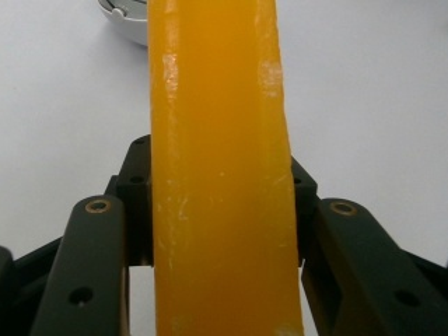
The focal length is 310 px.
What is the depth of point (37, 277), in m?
0.069
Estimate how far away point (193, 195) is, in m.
0.072
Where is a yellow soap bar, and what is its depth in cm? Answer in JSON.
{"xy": [223, 192], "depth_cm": 7.3}
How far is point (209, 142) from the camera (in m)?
0.074
